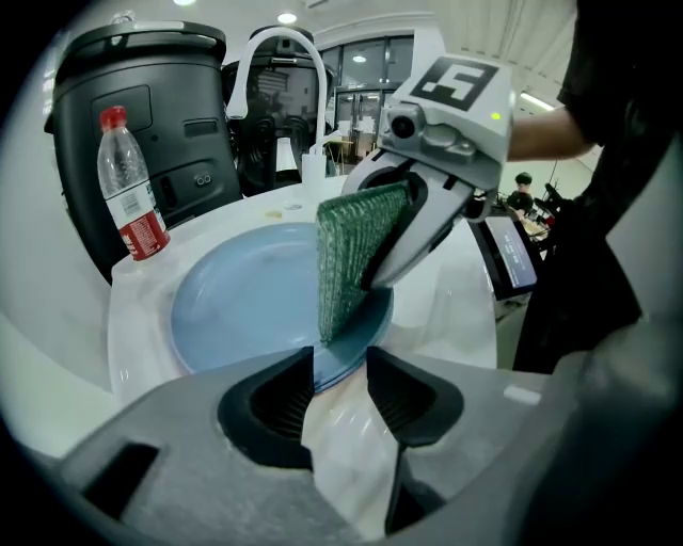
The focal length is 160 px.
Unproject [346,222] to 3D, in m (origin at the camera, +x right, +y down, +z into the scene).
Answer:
(0.002, -0.026, 0.089)

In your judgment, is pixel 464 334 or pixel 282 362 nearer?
pixel 282 362

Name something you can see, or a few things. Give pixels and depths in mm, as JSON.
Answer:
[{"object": "plate", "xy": [245, 299], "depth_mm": 173}]

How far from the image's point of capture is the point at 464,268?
24.5cm

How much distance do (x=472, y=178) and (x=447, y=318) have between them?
156 millimetres

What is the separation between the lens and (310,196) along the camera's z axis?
38.3 cm

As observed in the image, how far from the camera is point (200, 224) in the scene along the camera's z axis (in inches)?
9.30

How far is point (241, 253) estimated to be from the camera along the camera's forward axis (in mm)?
211

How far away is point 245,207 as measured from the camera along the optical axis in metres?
0.305

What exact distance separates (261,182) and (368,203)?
2.747 ft

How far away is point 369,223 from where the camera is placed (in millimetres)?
101

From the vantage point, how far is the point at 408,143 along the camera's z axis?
0.115 m

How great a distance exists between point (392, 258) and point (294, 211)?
0.297m

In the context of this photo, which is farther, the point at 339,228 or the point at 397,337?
the point at 397,337

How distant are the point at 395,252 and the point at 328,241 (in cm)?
5.5

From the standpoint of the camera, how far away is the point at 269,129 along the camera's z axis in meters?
0.578

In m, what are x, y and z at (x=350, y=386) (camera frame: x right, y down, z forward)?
(0.007, 0.099, 0.117)

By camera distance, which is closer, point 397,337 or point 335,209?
point 335,209
